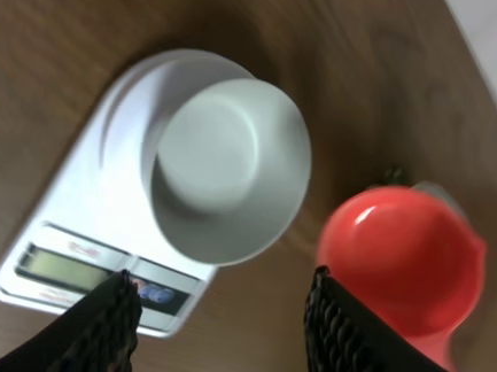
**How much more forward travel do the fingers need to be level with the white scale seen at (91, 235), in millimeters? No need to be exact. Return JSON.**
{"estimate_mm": 136}

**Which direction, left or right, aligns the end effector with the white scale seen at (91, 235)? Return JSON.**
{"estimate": "left"}

